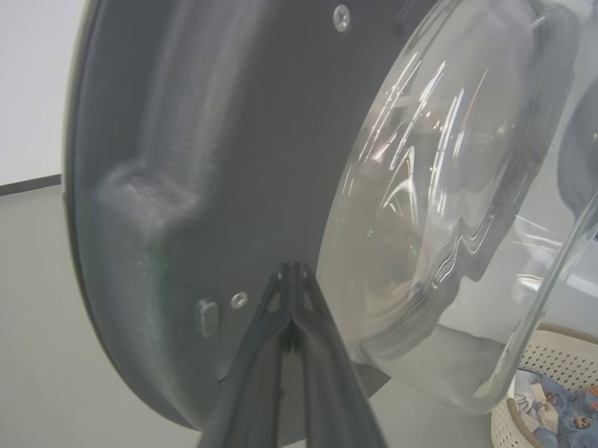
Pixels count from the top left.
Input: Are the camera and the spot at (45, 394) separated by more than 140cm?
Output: No.
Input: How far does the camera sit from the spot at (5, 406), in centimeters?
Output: The spot at (5, 406) has a depth from the camera of 56cm.
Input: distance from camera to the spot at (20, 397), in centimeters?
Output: The distance from the camera to the spot at (20, 397) is 57cm.
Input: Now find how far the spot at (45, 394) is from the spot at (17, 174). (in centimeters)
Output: Measured point to point, the spot at (17, 174) and the spot at (45, 394) are 105cm apart.
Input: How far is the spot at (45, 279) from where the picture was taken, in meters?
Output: The camera sees the spot at (45, 279) at a depth of 0.83m.
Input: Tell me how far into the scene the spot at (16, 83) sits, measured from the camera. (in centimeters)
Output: The spot at (16, 83) sits 102cm from the camera.
